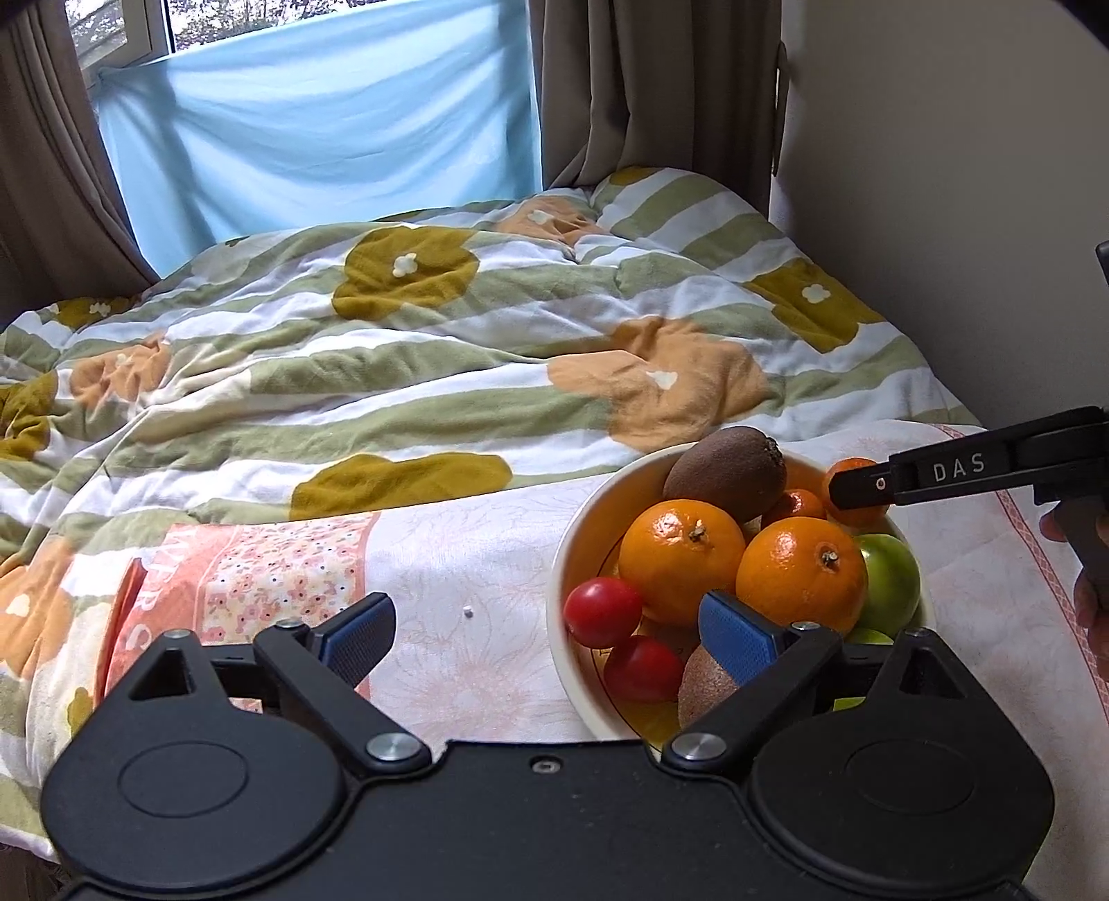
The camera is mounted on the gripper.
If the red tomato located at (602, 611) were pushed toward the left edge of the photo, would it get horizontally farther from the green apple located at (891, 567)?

Yes

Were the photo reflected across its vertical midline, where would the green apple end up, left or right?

Left

